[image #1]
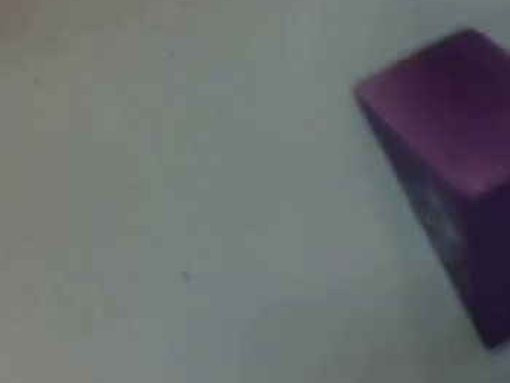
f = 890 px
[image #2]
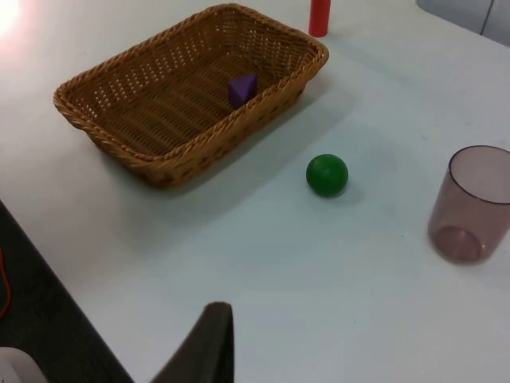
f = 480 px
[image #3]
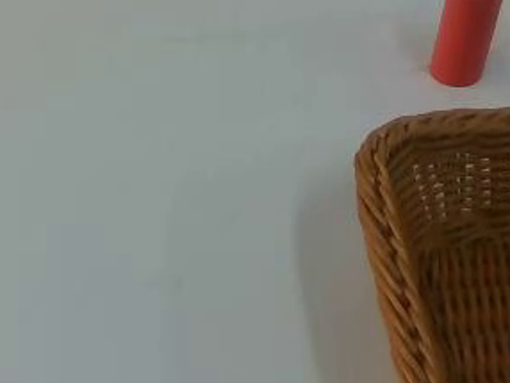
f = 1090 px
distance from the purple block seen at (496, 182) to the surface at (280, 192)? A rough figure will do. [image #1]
48 millimeters.
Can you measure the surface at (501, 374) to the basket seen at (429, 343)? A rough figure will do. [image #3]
73 millimeters.
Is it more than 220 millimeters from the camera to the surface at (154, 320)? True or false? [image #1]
False.
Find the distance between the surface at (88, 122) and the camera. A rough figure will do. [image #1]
180 millimeters.
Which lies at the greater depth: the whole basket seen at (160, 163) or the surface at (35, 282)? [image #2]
The surface at (35, 282).
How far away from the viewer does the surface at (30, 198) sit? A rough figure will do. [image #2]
525 millimeters.
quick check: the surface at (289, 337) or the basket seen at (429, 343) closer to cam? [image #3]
The basket seen at (429, 343).
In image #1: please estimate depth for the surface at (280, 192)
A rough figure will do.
182 millimeters.
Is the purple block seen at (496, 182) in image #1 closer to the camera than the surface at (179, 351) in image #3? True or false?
True.
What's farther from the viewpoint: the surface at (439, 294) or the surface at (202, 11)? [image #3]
The surface at (202, 11).
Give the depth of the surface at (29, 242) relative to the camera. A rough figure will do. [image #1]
175 millimeters.
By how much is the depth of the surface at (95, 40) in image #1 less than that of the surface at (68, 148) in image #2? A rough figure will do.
394 millimeters.
